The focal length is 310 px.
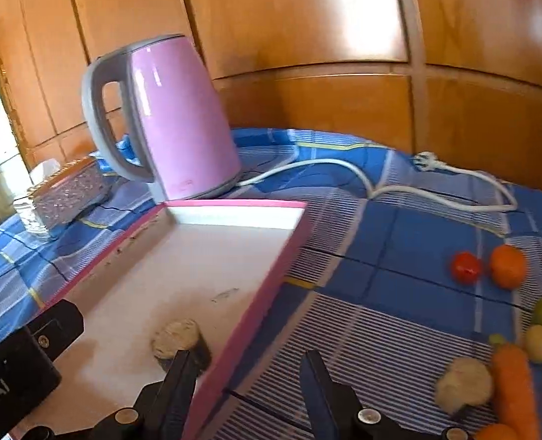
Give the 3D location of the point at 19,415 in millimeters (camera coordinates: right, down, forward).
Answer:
(-71, 51, 51)

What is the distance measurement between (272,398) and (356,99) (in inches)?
17.52

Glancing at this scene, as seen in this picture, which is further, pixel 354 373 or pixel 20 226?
pixel 20 226

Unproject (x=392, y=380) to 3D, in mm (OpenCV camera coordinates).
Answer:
(77, 94, 158)

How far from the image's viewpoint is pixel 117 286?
275mm

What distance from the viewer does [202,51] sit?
532 mm

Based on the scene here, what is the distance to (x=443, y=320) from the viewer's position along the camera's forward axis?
193 mm

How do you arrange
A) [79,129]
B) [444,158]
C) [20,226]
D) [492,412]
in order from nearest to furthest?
[492,412] → [444,158] → [20,226] → [79,129]

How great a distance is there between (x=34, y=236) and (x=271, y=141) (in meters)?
0.50

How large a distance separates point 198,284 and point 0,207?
426.8cm

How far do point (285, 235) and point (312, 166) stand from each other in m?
0.20

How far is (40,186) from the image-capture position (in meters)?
0.43

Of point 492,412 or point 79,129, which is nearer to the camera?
point 492,412

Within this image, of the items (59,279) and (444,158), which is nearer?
(59,279)

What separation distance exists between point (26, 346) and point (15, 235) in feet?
2.35

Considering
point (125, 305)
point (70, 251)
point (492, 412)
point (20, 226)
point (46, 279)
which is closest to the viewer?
point (492, 412)

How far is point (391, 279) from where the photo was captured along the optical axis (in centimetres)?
23.8

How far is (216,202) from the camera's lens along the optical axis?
0.34 meters

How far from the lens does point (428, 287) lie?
8.83 inches

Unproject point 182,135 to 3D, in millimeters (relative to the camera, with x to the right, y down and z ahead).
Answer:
(-111, -113, 377)

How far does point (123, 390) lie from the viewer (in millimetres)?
166

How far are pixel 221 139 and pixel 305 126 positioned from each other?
0.572 feet

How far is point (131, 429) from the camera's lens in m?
0.06
